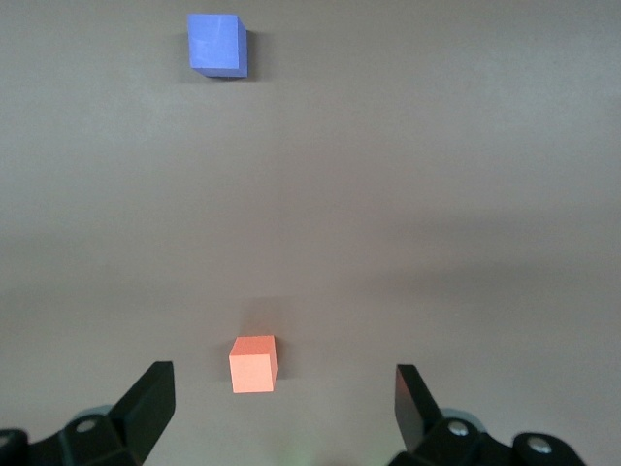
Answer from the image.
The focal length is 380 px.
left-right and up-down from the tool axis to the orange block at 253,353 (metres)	0.07 left, 0.16 down
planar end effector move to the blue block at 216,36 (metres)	0.10 left, 0.26 up
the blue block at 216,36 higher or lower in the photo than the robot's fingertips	higher
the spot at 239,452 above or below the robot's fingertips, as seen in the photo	below
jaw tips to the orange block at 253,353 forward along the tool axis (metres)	0.37
